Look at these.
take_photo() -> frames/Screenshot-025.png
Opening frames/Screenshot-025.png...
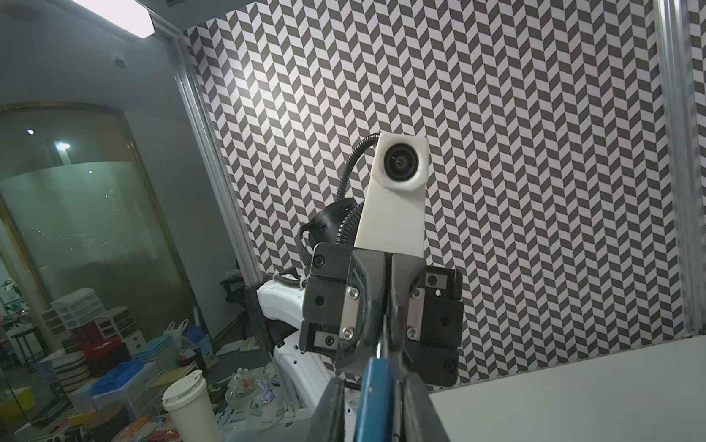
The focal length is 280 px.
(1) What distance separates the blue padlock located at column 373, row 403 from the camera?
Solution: 2.9 inches
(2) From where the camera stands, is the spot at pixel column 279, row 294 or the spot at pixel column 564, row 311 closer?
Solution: the spot at pixel column 279, row 294
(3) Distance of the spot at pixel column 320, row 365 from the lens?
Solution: 18.0 inches
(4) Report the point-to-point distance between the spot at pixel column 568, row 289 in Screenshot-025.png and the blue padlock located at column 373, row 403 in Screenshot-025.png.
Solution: 30.1 inches
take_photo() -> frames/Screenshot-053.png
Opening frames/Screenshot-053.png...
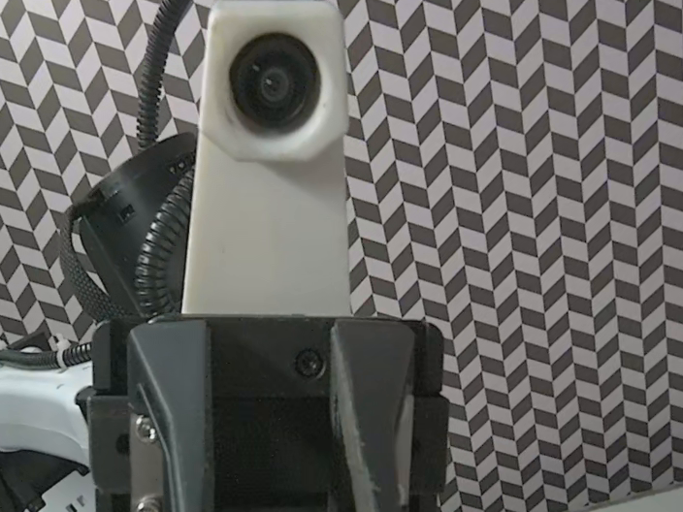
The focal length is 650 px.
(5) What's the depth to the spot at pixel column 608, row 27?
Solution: 26.1 inches
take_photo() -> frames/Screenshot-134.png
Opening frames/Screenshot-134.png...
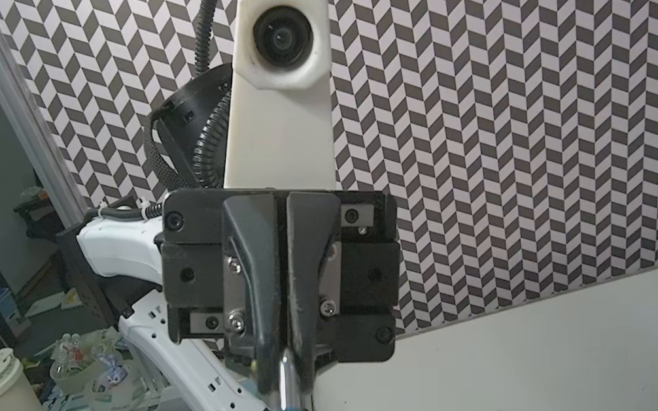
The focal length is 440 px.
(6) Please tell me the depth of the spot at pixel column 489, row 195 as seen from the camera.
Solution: 28.7 inches
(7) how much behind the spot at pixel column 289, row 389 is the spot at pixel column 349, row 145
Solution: 22.7 inches
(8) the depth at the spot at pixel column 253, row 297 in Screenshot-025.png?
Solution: 18.9 inches
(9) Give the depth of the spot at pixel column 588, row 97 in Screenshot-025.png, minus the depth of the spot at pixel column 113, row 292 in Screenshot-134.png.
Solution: 4.2 inches
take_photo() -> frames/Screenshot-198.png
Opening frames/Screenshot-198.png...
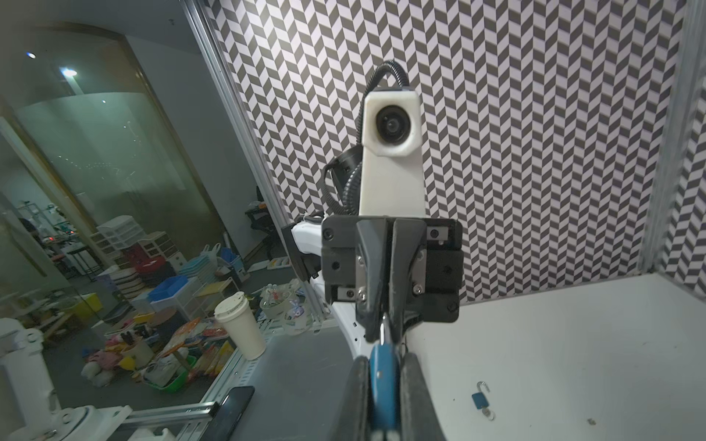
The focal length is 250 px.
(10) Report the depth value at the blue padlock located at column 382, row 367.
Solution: 3.2 inches
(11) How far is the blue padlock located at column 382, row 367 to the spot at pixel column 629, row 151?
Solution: 32.0 inches
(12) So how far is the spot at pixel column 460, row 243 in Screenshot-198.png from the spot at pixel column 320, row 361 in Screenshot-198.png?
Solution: 25.5 inches
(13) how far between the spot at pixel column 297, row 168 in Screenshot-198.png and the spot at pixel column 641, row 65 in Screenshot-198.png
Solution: 31.4 inches
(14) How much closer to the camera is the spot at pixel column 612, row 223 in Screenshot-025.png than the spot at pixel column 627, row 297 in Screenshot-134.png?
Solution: 5.5 inches
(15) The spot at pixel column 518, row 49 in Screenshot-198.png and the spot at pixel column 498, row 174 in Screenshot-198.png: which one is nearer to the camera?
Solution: the spot at pixel column 518, row 49 in Screenshot-198.png
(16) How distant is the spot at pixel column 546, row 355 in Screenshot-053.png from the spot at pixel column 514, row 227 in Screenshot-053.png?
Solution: 5.6 inches
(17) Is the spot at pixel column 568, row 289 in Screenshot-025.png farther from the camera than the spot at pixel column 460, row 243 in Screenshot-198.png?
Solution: yes
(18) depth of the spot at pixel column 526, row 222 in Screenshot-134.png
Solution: 29.7 inches
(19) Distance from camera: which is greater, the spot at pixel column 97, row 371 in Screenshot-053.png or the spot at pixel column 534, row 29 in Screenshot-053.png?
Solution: the spot at pixel column 534, row 29 in Screenshot-053.png
